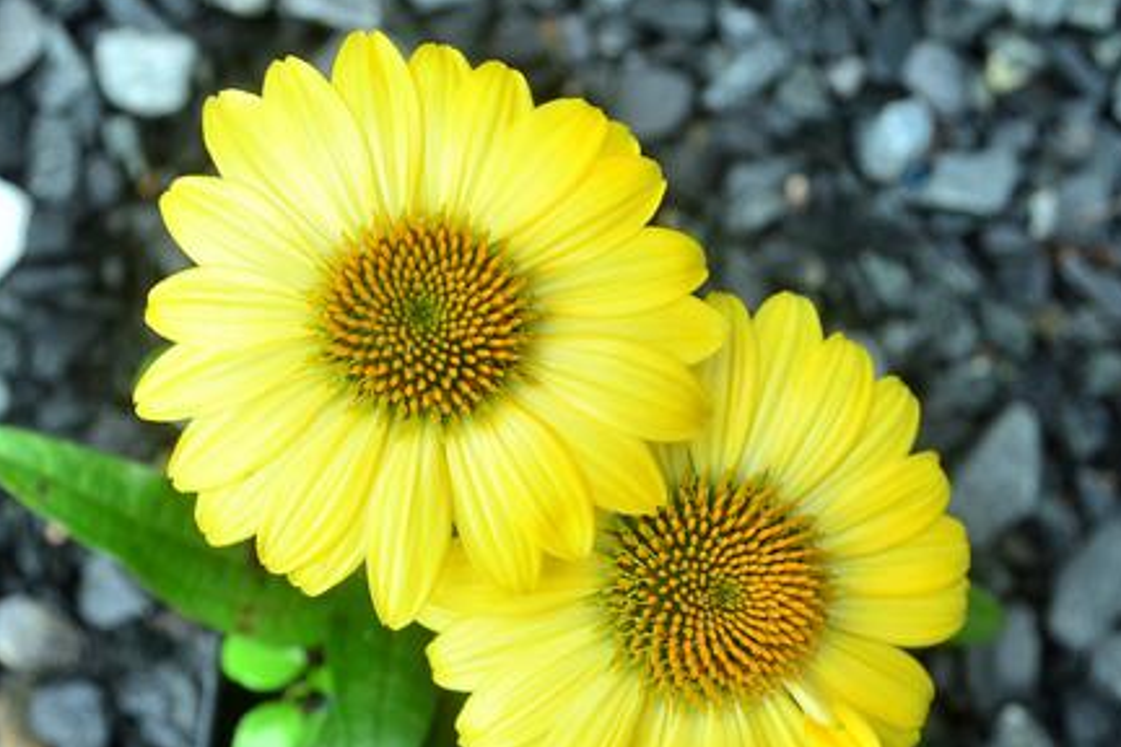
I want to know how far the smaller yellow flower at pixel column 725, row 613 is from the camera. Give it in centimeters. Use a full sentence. The smaller yellow flower at pixel column 725, row 613 is at a depth of 45.0 cm.
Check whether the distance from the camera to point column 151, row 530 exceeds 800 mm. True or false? false
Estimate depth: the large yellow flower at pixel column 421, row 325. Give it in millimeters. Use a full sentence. The distance from the camera to the large yellow flower at pixel column 421, row 325 is 441 mm.
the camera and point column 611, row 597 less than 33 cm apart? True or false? false
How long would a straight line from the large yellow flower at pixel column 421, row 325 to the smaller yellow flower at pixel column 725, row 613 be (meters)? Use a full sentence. The actual distance between the large yellow flower at pixel column 421, row 325 and the smaller yellow flower at pixel column 725, row 613 is close to 0.063 m.
